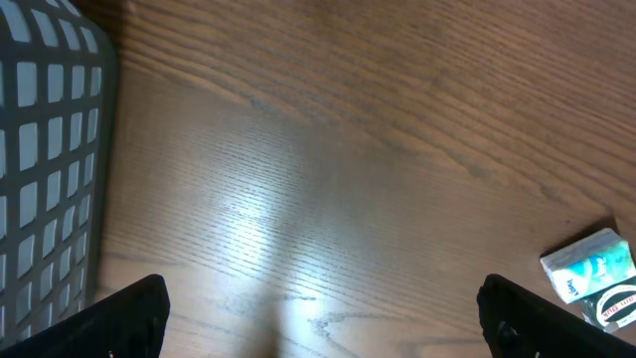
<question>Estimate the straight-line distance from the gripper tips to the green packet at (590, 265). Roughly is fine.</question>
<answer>36 centimetres.</answer>
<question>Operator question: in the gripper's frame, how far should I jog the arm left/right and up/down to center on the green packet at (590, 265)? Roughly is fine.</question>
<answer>Right 28 centimetres / down 15 centimetres.</answer>
